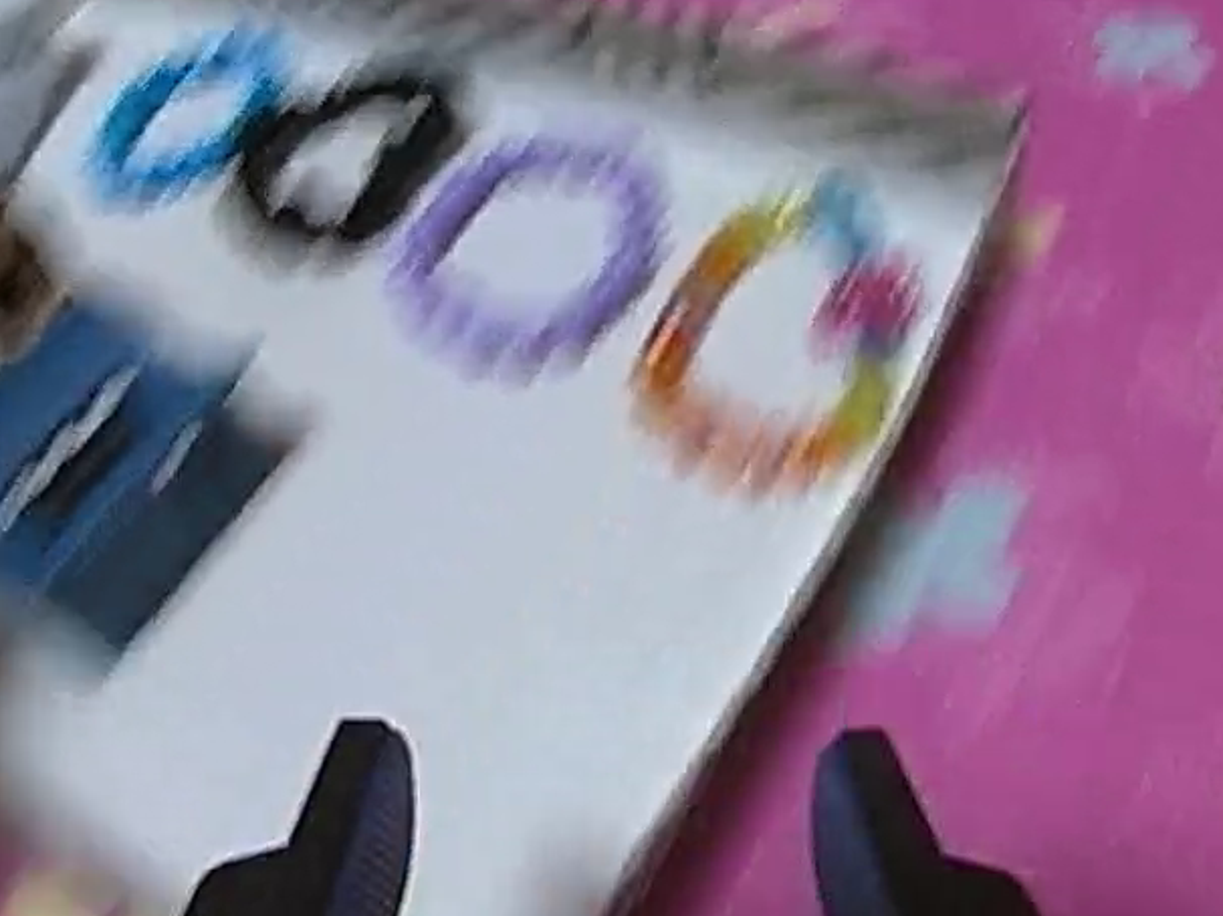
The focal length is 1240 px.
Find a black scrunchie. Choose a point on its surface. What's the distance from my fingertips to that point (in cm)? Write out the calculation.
Where the fingertips would meet: at (607, 782), depth ~ 12.9 cm
Black scrunchie: at (424, 140), depth ~ 30.4 cm
Ahead = object depth - fingertip depth = 30.4 - 12.9 = 17.5 cm
Right of the fingertips ~ -4.5 cm
Down from the fingertips ~ -11.3 cm
Straight-line distance = sqrt(ahead**2 + right**2 + down**2) = sqrt(17.5**2 + (-4.5)**2 + (-11.3)**2) = 21.3 cm
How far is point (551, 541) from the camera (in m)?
0.232
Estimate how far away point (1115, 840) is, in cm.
18.3
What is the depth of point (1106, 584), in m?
0.215
